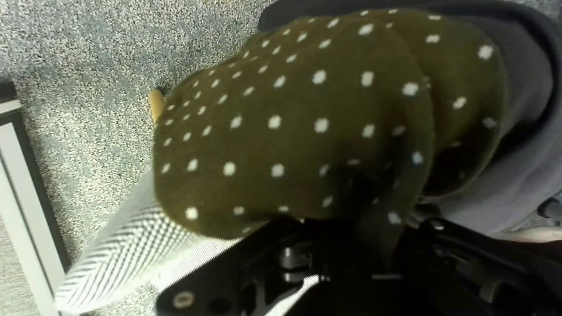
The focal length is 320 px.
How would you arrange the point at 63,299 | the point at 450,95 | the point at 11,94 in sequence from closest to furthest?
the point at 450,95 < the point at 63,299 < the point at 11,94

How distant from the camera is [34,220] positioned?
0.837m

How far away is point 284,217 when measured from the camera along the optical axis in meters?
0.117

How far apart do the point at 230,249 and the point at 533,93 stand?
4.61 inches

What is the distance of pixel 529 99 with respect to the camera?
0.113 m

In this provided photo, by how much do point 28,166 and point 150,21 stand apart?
47.4 cm

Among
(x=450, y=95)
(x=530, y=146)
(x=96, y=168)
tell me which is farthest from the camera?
(x=96, y=168)

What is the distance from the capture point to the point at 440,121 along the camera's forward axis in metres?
0.101

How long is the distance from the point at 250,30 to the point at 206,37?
0.391 ft

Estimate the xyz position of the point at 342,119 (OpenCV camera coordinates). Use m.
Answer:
(0.019, -0.013, 0.100)

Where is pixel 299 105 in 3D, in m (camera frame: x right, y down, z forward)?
(0.005, -0.017, 0.102)

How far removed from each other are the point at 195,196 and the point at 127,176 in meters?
0.904

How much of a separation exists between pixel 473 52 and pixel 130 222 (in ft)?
0.455

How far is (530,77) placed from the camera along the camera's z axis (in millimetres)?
110

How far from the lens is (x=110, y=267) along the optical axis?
0.134 meters

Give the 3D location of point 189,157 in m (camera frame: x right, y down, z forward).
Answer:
(-0.033, -0.001, 0.114)

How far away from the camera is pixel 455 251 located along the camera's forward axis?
11.3 cm

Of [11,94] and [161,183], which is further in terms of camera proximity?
[11,94]

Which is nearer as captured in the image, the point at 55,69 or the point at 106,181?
the point at 55,69

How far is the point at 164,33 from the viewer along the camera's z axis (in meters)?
0.816

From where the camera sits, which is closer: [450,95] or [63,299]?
[450,95]

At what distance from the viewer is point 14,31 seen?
2.446ft

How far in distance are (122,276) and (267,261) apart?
7.1 cm
